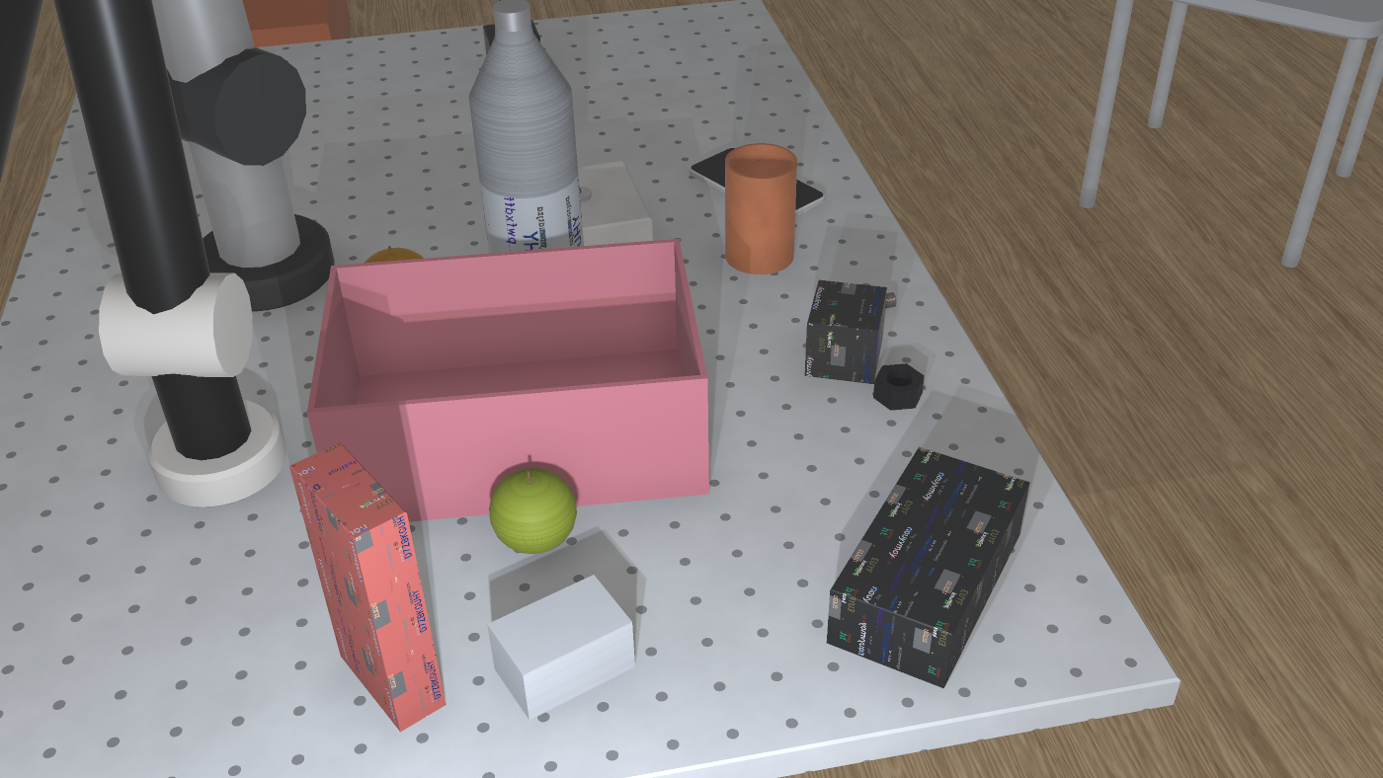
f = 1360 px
the nut at (898,386) distance to camera: 118.1 cm
the box at (845,332) depth value: 118.8 cm
depth to the bottle at (525,140): 114.5 cm
measured depth of point (120,78): 92.3 cm
nearer to lens (point (107,2) / point (1130,773)): point (107,2)
point (650,262) z-depth: 119.5 cm
